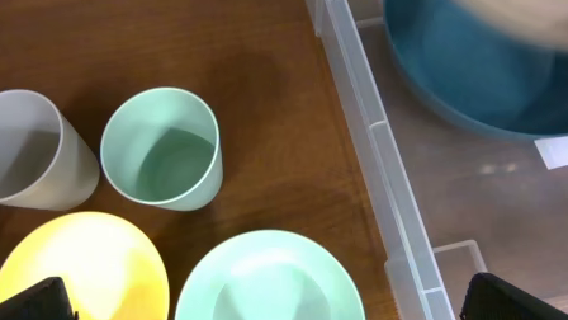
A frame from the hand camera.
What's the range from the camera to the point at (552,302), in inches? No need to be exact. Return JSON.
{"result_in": 12}
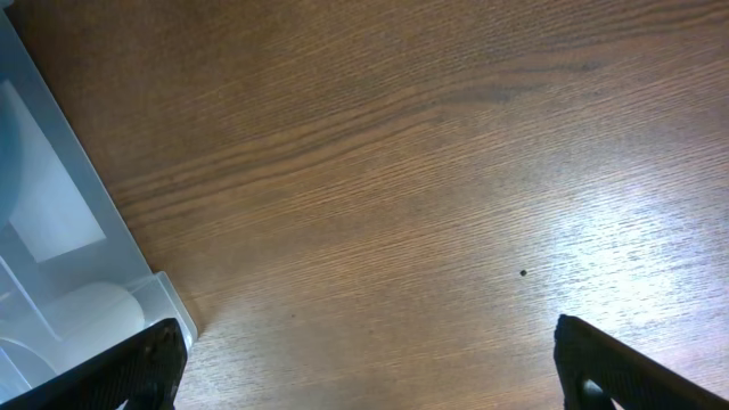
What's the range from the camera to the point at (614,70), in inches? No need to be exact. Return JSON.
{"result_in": 9}
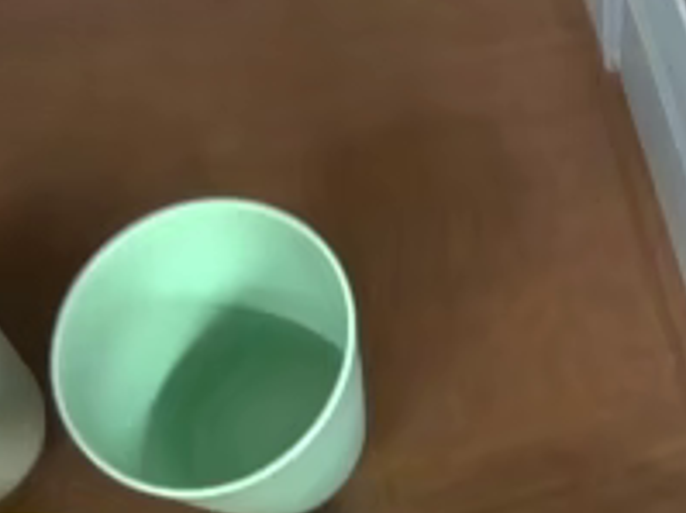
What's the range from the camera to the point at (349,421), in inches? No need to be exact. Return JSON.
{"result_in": 12}
